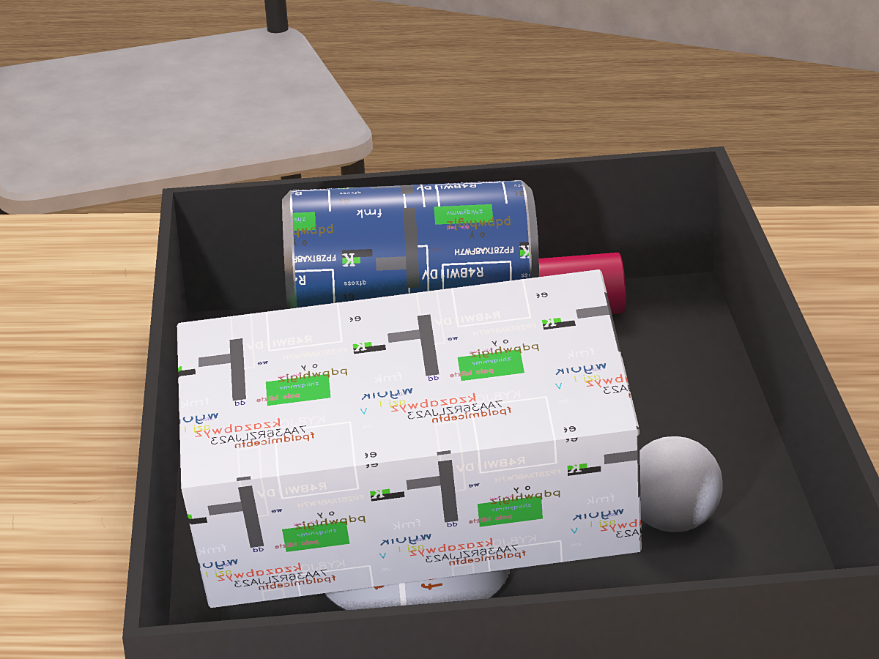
Prompt: the depth at the spot at pixel (x=835, y=550)?
A. 1.900 metres
B. 0.474 metres
C. 3.803 metres
D. 0.949 metres
Response: D.

Prompt: Between the can seen at (x=406, y=239) and the box seen at (x=407, y=438), what's closest to the camera?
A. the box
B. the can
Response: A.

Prompt: Could you estimate how far the ball seen at (x=678, y=484) is from the camera?
A. 0.958 metres
B. 0.204 metres
C. 0.442 metres
D. 0.094 metres
Response: A.

Prompt: Seen from the camera, which is farther off, the spot at pixel (x=242, y=532) or the spot at pixel (x=727, y=182)?
A. the spot at pixel (x=242, y=532)
B. the spot at pixel (x=727, y=182)
Response: B.

Prompt: Camera-to-spot at pixel (x=507, y=456) range?
A. 0.860 metres
B. 1.569 metres
C. 0.471 metres
D. 0.258 metres
Response: A.

Prompt: Need depth of the spot at pixel (x=299, y=151) from the camera.
A. 2.534 metres
B. 7.550 metres
C. 5.246 metres
D. 3.646 metres
Response: A.

Prompt: Let me know the depth of the spot at pixel (x=435, y=163).
A. 5.672 metres
B. 3.604 metres
Response: B.

Prompt: Length of the straight line joining the can seen at (x=406, y=239) and the spot at pixel (x=507, y=456)?
A. 0.103 metres
B. 0.214 metres
Response: B.

